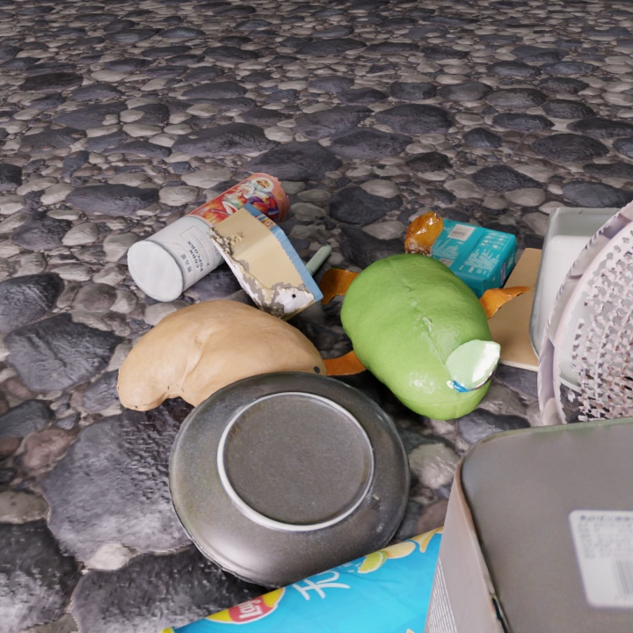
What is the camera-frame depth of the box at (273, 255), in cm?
81.7
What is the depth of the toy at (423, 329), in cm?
75.3
